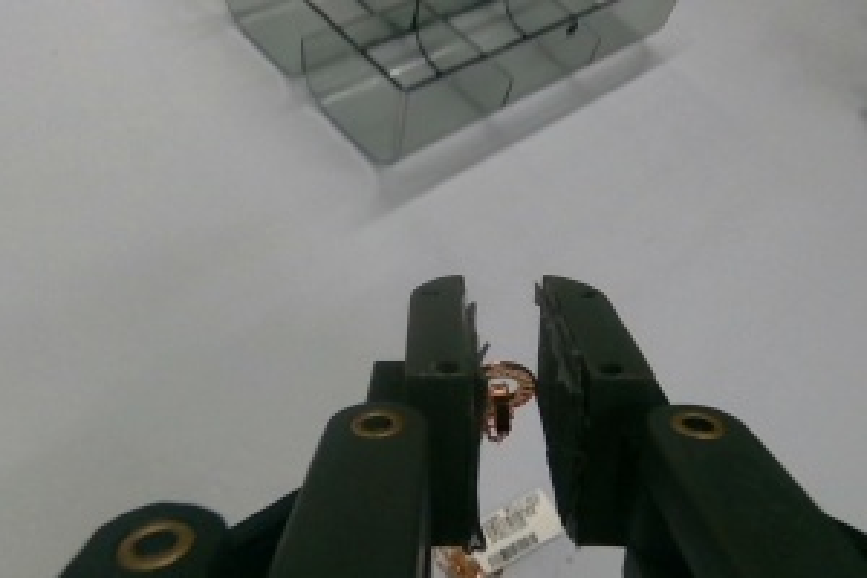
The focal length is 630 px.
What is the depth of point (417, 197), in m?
0.252
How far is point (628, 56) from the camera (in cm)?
32.8
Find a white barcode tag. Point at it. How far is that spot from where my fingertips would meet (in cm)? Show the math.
Where the fingertips would meet: at (490, 319), depth ≈ 10.8 cm
White barcode tag: at (524, 527), depth ≈ 19.4 cm
Ahead = object depth - fingertip depth = 19.4 - 10.8 = 8.6 cm
Right of the fingertips ≈ 1.4 cm
Down from the fingertips ≈ 6.0 cm
Distance = √(ahead² + right² + down²) = √(8.6² + 1.4² + 6.0²) = 10.6 cm
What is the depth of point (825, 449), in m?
0.233
